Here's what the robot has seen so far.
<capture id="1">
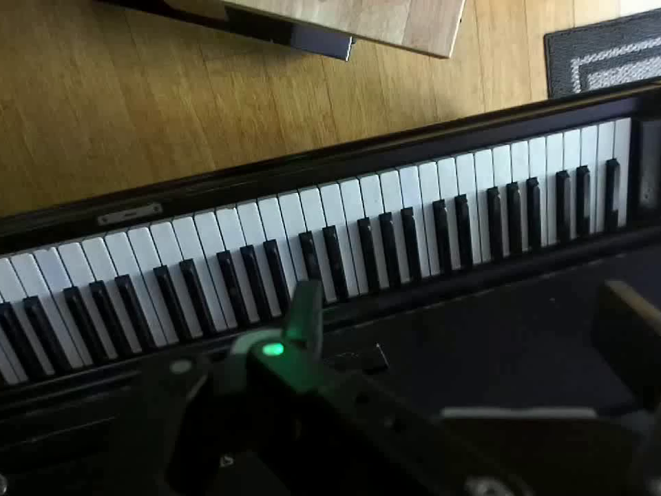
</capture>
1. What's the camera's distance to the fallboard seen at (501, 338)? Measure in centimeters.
about 56.7 centimetres
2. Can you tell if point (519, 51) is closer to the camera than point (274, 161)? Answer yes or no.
no
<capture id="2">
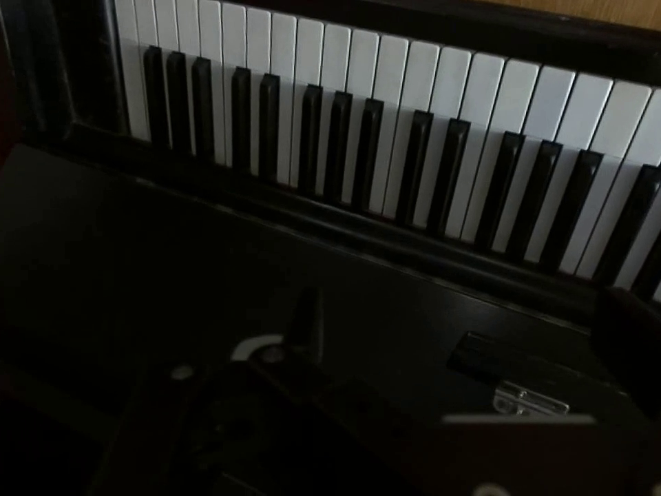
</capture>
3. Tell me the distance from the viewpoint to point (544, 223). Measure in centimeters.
about 37.7 centimetres
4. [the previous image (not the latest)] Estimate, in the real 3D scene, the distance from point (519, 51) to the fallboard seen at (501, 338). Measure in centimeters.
about 103.3 centimetres
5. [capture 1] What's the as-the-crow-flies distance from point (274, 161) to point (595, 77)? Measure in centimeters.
about 118.1 centimetres
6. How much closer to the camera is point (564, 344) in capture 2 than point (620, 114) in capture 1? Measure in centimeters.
23.3 centimetres
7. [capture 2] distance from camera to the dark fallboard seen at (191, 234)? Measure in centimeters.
about 45.1 centimetres
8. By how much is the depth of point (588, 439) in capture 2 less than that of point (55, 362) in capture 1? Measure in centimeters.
50.2 centimetres
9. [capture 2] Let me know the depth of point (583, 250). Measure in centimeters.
about 37.4 centimetres
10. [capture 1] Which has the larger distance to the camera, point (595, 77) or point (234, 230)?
point (595, 77)
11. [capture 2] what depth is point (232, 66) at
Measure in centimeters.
about 44.1 centimetres
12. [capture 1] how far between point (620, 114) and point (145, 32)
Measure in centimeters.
about 100.8 centimetres
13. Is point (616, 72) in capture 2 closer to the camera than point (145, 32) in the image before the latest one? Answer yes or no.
yes
